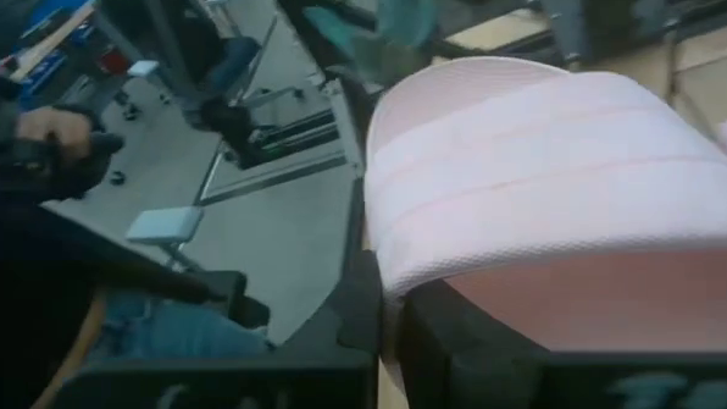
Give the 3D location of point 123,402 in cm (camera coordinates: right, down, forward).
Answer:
(-2.1, 1.8, 3.4)

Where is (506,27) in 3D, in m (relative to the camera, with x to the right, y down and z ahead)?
(0.237, -0.293, 0.658)

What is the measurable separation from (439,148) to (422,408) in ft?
0.209

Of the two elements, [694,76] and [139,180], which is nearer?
[694,76]

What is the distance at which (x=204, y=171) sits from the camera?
283.9 cm

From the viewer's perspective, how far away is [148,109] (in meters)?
4.356

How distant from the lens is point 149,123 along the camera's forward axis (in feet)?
13.318

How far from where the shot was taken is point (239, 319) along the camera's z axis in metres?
0.976

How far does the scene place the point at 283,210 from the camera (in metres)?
2.135

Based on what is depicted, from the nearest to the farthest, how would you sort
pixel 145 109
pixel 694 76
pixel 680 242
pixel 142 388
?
pixel 142 388
pixel 680 242
pixel 694 76
pixel 145 109

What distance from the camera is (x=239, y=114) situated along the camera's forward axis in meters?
0.714

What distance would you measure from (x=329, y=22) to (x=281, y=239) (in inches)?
62.37

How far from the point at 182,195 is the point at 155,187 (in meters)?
0.466

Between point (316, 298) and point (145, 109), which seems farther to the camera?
point (145, 109)

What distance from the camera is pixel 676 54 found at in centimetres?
47.5

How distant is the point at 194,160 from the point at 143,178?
0.636 m

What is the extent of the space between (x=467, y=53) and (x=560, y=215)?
0.537 metres

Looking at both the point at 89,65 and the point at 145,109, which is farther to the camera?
the point at 145,109

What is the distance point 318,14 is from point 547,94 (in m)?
0.473

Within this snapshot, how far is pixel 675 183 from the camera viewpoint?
2.86 inches

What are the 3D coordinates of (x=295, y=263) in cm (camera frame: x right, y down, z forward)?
(-31.8, 27.4, 185.5)

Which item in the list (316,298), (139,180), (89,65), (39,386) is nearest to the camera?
(39,386)

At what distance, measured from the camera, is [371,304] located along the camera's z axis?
7.2 centimetres
